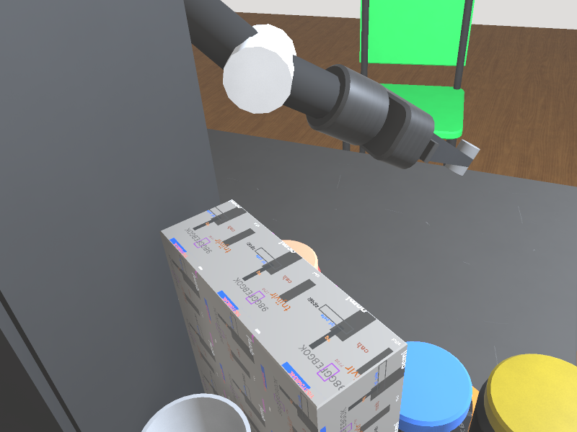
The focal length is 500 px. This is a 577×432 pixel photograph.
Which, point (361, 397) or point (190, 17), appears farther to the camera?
point (190, 17)

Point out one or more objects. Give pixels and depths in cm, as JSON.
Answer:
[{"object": "box", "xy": [280, 330], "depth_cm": 25.8}]

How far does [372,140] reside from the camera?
0.478m

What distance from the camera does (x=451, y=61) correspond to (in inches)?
77.43

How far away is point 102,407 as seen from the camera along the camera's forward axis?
11.37 inches

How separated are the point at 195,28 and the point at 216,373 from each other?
0.275m

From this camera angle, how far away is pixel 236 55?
389mm

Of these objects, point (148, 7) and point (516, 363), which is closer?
point (148, 7)

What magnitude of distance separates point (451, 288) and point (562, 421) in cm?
28.9

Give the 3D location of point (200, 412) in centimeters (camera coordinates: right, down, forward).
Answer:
(-6.4, 14.3, 36.1)

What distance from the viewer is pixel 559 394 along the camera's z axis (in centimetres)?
30.5

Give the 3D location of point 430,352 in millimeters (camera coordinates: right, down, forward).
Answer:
(97, 93, 339)

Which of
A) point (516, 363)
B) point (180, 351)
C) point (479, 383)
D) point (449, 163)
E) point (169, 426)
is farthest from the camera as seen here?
point (449, 163)

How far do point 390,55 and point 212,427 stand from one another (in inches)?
74.83

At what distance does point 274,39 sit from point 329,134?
10.5 cm

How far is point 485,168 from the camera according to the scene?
237.0 cm

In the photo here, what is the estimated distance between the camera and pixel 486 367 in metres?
0.487

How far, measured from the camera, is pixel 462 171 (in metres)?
0.570
